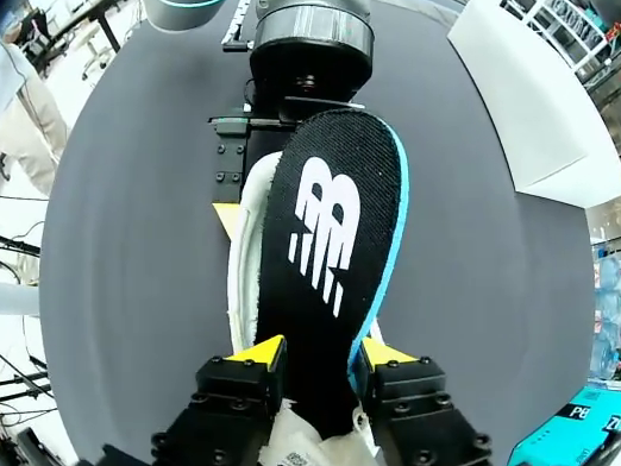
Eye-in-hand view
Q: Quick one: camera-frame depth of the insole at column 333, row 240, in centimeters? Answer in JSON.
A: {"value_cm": 9.9}
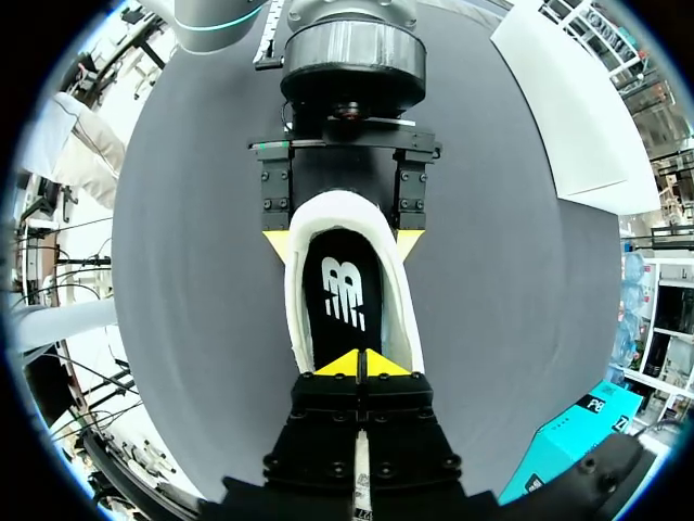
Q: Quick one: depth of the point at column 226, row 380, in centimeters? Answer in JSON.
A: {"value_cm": 19.9}
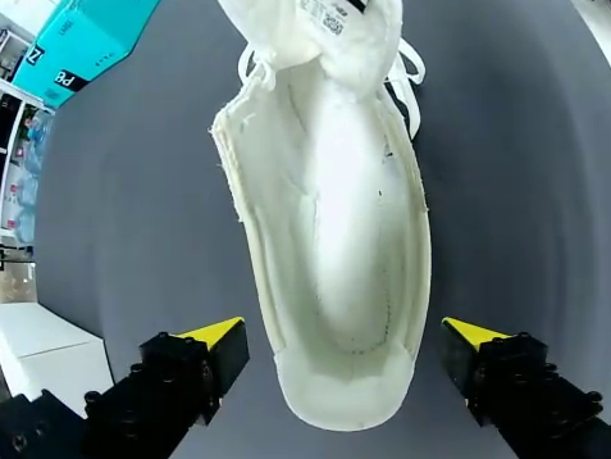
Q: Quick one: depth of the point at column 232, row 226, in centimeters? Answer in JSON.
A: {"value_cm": 21.2}
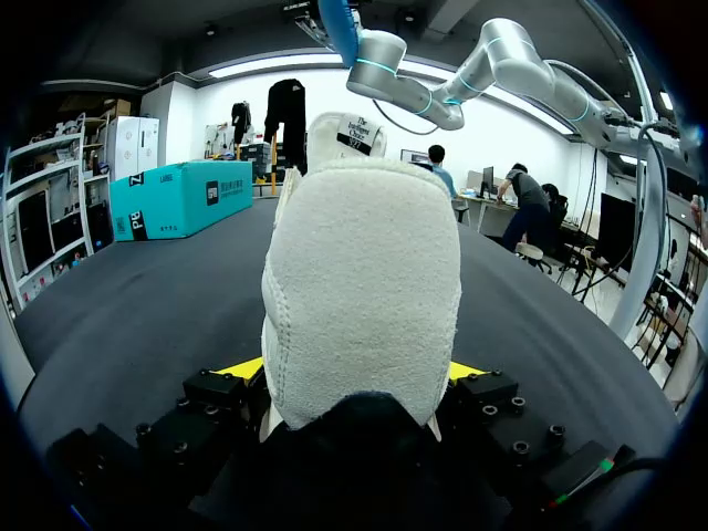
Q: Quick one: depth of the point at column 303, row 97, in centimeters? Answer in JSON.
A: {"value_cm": 183.4}
